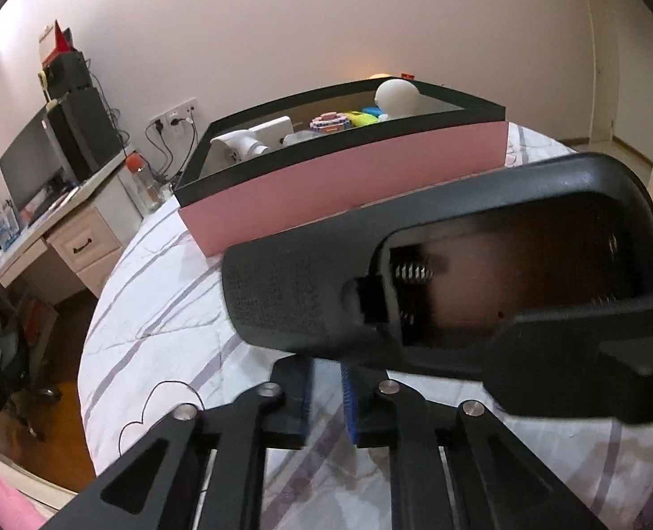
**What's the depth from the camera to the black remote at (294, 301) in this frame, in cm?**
7.8cm.

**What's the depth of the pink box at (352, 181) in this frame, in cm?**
19.1cm.

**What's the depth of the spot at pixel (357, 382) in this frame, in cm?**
8.2cm.

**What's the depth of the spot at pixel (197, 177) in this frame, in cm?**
21.9cm.

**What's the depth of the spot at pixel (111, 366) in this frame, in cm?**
13.2cm.

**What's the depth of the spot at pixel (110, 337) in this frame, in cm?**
15.0cm.

